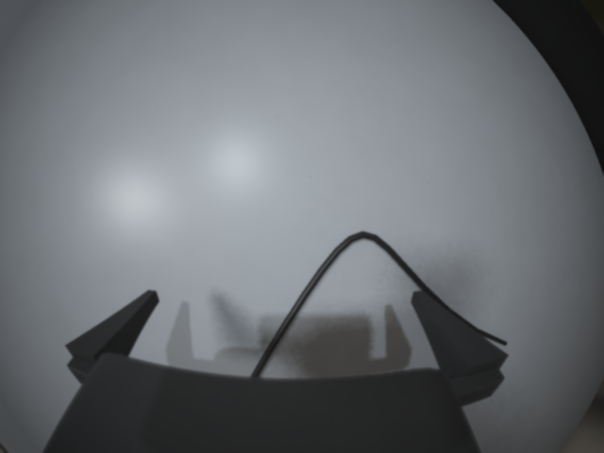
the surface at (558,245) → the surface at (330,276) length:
270 mm
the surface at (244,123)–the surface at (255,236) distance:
67 mm
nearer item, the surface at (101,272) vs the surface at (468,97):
The surface at (101,272)
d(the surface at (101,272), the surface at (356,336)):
165 mm
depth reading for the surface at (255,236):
137 mm
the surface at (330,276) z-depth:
142 mm
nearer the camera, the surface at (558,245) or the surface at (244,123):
The surface at (244,123)
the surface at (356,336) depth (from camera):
142 mm
